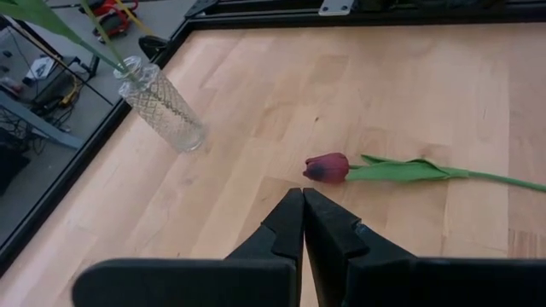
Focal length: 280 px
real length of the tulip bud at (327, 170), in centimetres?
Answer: About 4.2 cm.
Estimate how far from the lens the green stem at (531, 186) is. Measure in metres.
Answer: About 0.243 m.
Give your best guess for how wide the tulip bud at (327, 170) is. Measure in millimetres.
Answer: About 29 mm.
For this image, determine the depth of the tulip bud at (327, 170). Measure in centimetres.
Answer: About 27.8 cm.
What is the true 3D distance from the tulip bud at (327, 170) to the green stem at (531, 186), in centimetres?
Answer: About 18.0 cm.
